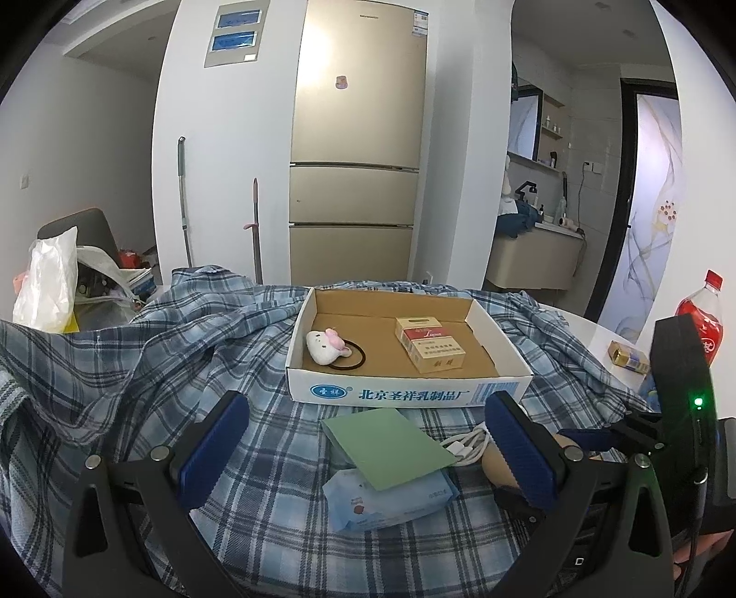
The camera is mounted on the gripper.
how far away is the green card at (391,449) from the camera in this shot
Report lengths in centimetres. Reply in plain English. It's 19.0 cm away.
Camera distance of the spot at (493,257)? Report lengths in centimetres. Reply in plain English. The camera is 150.5 cm from the spot at (493,257).
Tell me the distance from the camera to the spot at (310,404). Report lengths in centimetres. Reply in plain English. Roughly 25.1 cm from the viewpoint.
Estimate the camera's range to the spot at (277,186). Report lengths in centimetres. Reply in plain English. The depth is 143.2 cm.
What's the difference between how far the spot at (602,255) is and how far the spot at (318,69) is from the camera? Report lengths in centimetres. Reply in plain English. I'd say 67.2 cm.
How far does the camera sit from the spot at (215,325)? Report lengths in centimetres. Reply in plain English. Roughly 31.9 cm from the viewpoint.
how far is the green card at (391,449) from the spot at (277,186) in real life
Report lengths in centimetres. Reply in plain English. About 157.1 cm apart.
